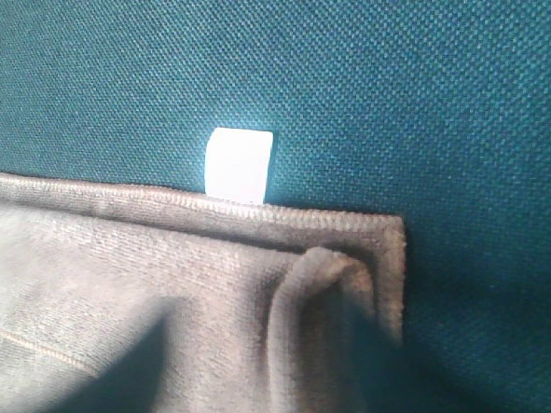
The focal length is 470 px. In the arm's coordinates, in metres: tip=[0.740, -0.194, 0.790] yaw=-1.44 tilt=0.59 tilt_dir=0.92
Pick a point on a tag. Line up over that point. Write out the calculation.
Tag: at (240, 164)
Where the gripper would land: (272, 320)
Offset right in the picture ≈ -0.021 m
Offset up in the picture ≈ 0.048 m
Picture right, in the arm's axes = (cos(yaw), sin(yaw)) = (cos(-1.44), sin(-1.44)) = (0.130, -0.991)
Picture up, in the arm's axes = (-sin(yaw), cos(yaw)) = (0.991, 0.130)
Move = offset right · picture right + offset up · picture up = -0.021 · (0.130, -0.991) + 0.048 · (0.991, 0.130) = (0.045, 0.027) m
New position = tip + move = (0.740, -0.194) + (0.045, 0.027) = (0.785, -0.167) m
Length of the move = √(0.045² + 0.027²) = 0.052 m
Lined up already (within 0.02 m)? 0.052 ≥ 0.02, so no
